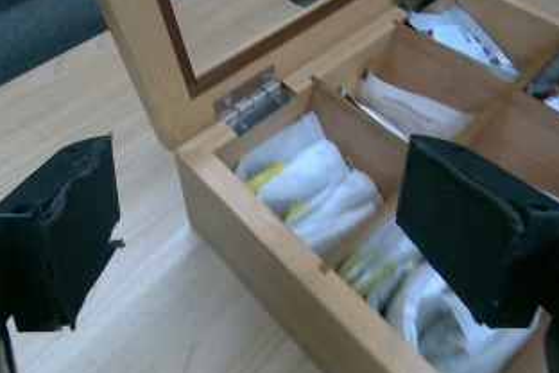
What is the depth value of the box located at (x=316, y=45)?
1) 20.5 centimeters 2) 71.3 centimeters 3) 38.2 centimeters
1
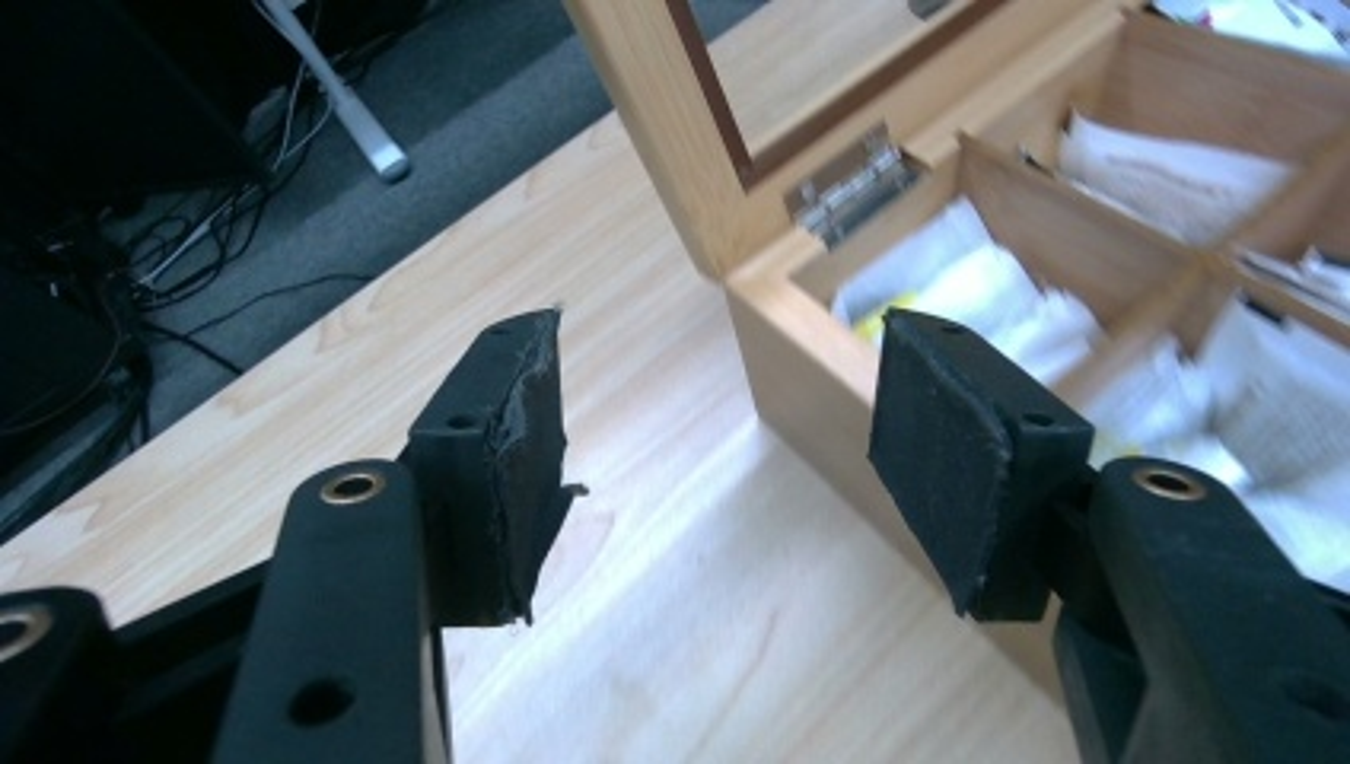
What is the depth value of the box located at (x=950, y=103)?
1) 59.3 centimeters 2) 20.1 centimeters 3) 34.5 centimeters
2
